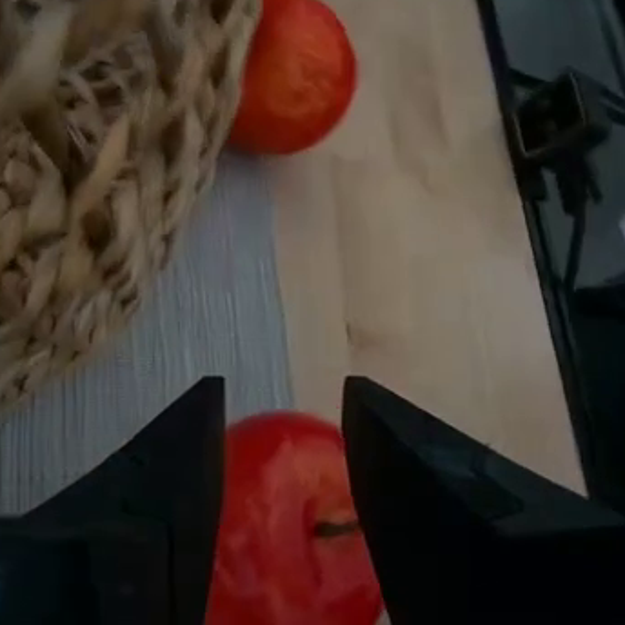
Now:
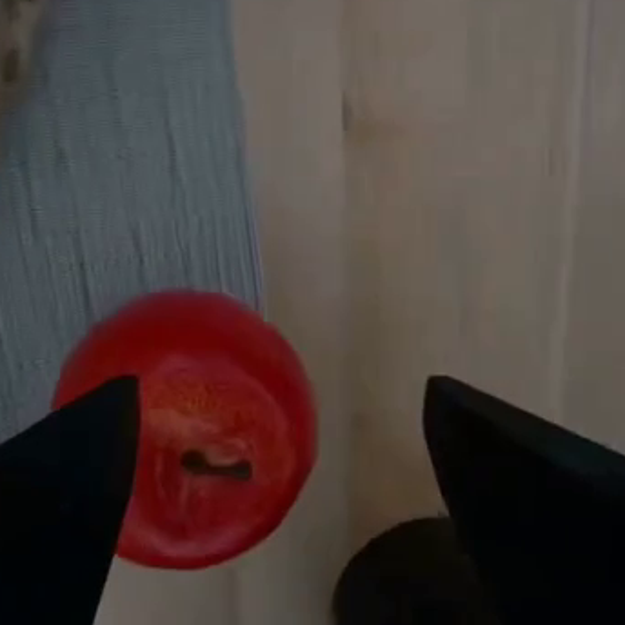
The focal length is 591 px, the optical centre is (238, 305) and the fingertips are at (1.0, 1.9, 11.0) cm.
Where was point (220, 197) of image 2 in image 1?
[272, 373]
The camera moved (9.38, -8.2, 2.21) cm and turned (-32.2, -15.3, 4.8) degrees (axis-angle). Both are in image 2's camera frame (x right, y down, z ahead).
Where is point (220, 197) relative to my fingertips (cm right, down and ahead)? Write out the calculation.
Same point in image 1: (272, 373)
Lens distortion: small
Without the rotation = (272, 373) rotated by (32.2, 15.3, -4.8) degrees = (445, 1)
Shift in x = 445 − 220 = 225 px
Pixels from centre = 445 − 238 = 207 px
Depth = (focal length × move right − pixels from centre × move ahead) / shift = (591 × 9.38 − 207 × 2.21) / 225 = (5543.58 − 457.47) / 225 = 5086.11 / 225 = 22.6 cm
Right of the camera = (x − centre x) × depth / focal length = (220 − 238) × 22.6 / 591 = -0.7 cm
Down from the camera = (y − centre y) × depth / focal length = (197 − 305) × 22.6 / 591 = -4.1 cm
Offset = (right, down, depth) − fingertips = (-0.7, -4.1, 22.6) − (1.0, 1.9, 11.0) = (-1.7, -6.0, 11.6) cm
Would closing now pinch that exact spot? no
